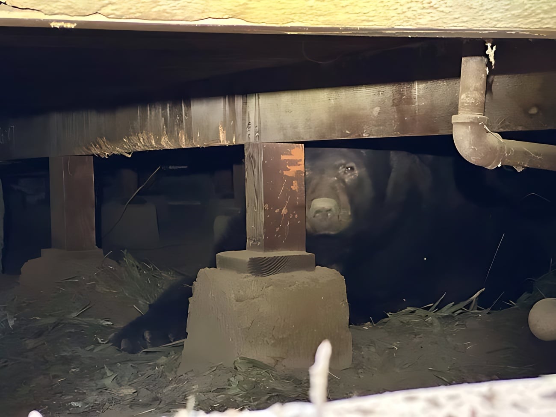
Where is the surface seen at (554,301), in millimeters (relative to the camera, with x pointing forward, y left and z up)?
(3943, -1872, -631)

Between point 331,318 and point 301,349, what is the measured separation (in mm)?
232

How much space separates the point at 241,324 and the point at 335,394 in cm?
58

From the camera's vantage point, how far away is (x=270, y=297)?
2967 mm

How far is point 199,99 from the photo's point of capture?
3381 millimetres

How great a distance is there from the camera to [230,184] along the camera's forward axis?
22.2 ft

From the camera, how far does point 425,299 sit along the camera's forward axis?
15.7ft

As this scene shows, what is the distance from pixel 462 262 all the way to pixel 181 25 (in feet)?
13.7

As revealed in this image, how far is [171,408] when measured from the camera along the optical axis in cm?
278

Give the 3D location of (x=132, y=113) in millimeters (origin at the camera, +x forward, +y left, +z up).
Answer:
(3883, 968, 636)

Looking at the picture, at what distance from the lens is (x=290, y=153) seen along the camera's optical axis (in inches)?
124

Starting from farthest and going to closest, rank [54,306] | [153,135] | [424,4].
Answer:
[54,306]
[153,135]
[424,4]

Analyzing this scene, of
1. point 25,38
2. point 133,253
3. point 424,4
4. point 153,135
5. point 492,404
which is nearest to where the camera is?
point 492,404

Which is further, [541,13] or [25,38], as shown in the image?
[25,38]

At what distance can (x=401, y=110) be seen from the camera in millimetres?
2672

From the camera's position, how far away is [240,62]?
2873 millimetres

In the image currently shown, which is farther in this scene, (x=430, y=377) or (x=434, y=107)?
(x=430, y=377)

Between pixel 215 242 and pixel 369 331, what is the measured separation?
302cm

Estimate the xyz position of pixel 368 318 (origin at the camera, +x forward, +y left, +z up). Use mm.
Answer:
(4508, -697, -854)

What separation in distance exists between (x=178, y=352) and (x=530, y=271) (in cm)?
307

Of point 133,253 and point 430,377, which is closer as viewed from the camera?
point 430,377

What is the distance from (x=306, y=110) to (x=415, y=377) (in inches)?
61.6

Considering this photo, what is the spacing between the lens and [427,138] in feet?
16.6
